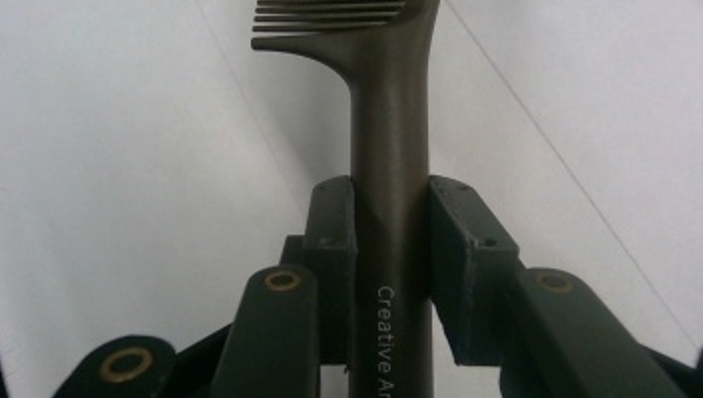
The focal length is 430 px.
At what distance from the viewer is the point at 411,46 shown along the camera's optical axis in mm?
90

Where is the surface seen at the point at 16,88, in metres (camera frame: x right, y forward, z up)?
(-0.133, 0.170, 0.044)

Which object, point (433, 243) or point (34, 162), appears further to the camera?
point (34, 162)

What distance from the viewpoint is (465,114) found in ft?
0.54

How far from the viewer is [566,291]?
6.8 centimetres

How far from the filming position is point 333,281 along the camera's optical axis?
0.07 meters

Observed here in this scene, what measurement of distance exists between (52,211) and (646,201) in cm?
21.3

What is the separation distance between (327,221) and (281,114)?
0.311 ft

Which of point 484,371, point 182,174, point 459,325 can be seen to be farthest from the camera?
point 182,174

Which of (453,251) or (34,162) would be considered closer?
(453,251)

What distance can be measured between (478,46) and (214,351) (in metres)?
0.15

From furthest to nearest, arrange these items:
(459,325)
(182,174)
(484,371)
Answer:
(182,174), (484,371), (459,325)

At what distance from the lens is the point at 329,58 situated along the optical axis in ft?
0.30

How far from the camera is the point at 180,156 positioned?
16.0cm

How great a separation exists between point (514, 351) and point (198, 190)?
124 mm

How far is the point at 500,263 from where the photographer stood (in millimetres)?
71

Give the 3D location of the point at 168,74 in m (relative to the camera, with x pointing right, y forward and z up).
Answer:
(-0.073, 0.170, 0.049)

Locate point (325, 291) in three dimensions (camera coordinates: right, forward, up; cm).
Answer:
(-0.4, 7.3, -1.6)

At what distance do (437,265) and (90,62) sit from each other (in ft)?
0.54

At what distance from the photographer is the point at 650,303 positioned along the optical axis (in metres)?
0.14

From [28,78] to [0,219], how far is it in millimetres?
58

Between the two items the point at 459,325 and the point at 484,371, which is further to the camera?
the point at 484,371

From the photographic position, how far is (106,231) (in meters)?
0.15
